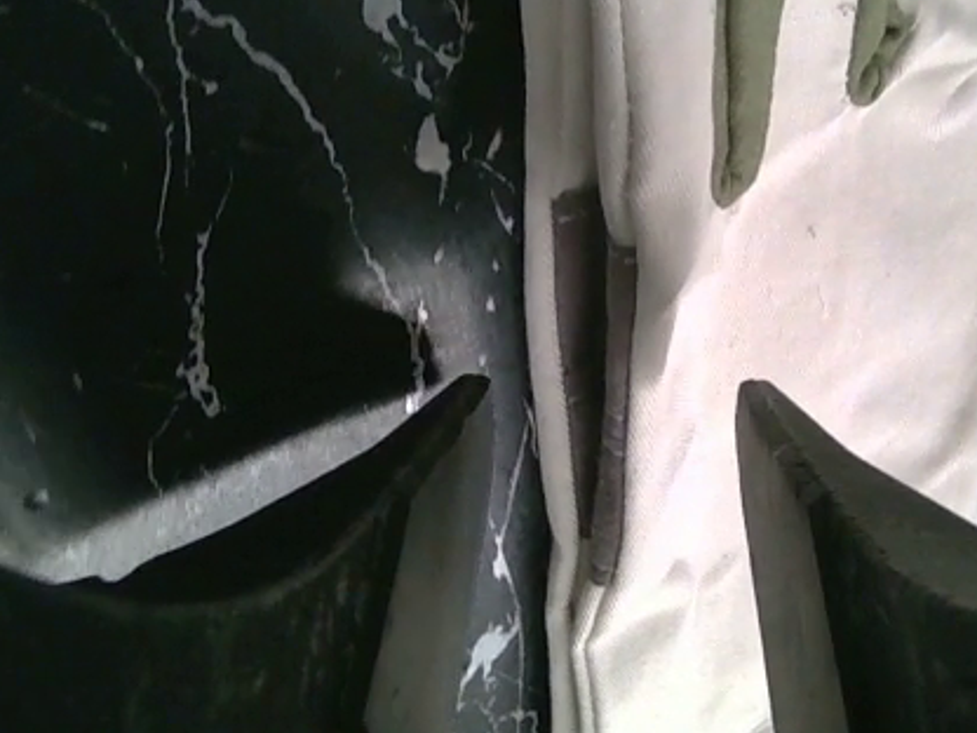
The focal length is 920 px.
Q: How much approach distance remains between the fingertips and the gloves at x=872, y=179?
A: approx. 48 millimetres
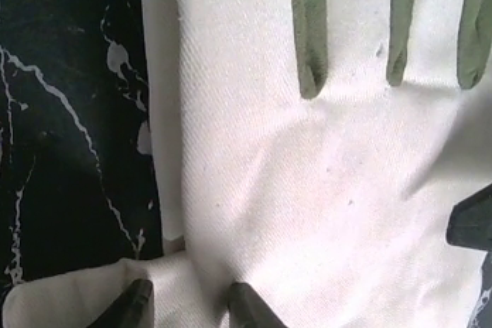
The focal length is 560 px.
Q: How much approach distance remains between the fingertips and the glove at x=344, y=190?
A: approx. 28 millimetres
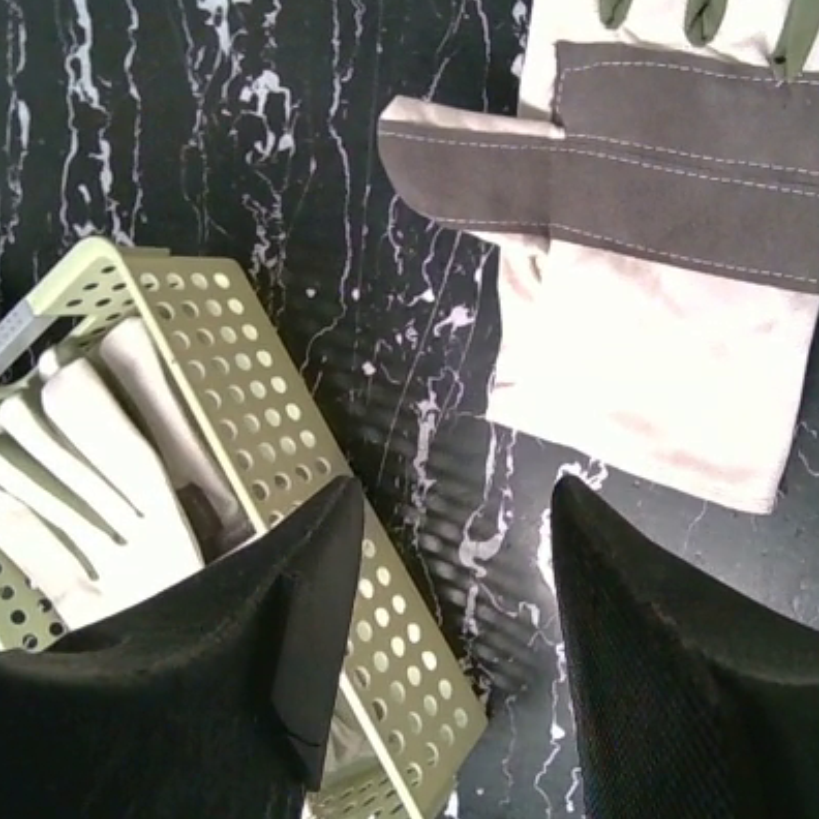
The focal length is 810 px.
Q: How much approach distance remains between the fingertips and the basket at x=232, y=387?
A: approx. 153 millimetres
